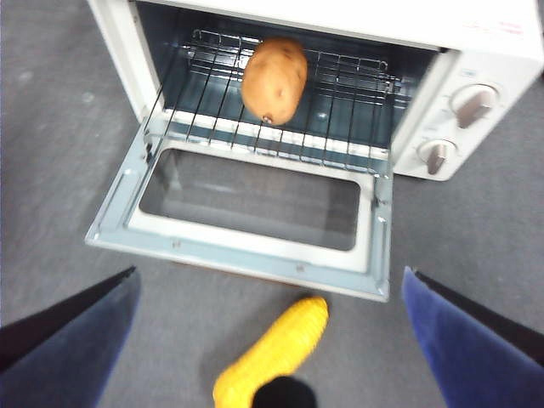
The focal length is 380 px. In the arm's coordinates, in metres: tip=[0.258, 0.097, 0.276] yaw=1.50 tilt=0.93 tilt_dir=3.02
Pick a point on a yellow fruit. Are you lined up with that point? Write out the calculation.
Yellow fruit: pixel (276, 352)
Spot straight below the gripper: (255, 371)
Gap right in the image ≈ 0.017 m
Gap up in the image ≈ 0.015 m
Image right, in the arm's axes = (cos(yaw), sin(yaw)) = (cos(1.50), sin(1.50)) = (0.071, 0.997)
Image up, in the arm's axes = (-sin(yaw), cos(yaw)) = (-0.997, 0.071)
Move = gap right × image right + gap up × image up = 0.017 × (0.071, 0.997) + 0.015 × (-0.997, 0.071) = (-0.014, 0.018) m
Goal = tip + move = (0.258, 0.097) + (-0.014, 0.018) = (0.244, 0.115) m
Length of the move = √((-0.014)² + 0.018²) = 0.023 m
Lined up (within 0.02 m)? 0.023 ≥ 0.02, so no
